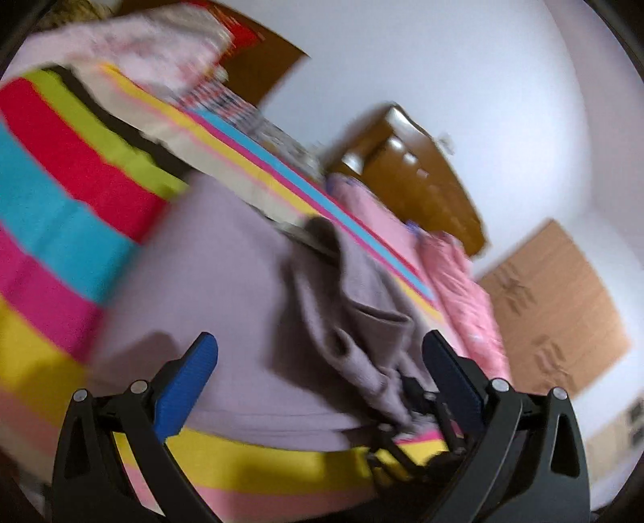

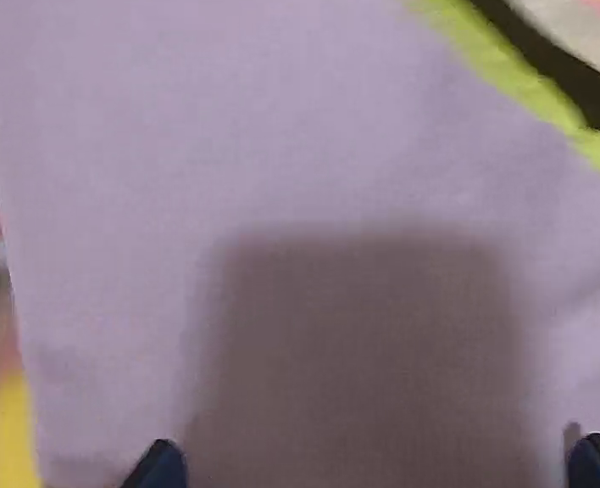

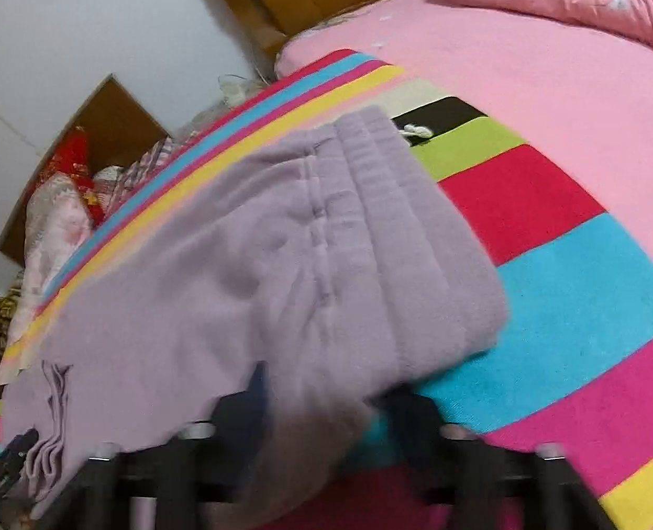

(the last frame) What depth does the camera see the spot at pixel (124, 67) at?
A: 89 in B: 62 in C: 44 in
C
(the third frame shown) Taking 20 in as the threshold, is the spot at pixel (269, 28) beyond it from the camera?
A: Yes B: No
A
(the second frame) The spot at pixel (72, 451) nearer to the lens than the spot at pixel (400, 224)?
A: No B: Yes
B
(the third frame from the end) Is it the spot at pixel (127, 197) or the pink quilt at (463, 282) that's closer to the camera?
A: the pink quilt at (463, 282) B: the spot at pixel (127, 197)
B
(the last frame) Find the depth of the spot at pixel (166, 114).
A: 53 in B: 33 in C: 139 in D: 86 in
A
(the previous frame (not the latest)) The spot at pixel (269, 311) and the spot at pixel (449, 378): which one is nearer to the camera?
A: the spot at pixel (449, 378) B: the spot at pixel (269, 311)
A
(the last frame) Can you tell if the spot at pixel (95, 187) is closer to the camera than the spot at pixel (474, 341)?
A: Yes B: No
B
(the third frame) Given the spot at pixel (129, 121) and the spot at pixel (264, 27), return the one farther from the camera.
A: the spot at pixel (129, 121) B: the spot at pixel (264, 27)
A
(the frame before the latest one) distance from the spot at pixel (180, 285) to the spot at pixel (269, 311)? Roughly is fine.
1 in.
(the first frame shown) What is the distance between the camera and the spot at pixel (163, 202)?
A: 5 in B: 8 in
B
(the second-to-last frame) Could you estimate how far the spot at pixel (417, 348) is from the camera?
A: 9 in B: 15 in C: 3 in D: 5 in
D
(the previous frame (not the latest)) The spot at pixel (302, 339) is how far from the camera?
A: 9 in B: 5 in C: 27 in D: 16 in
B
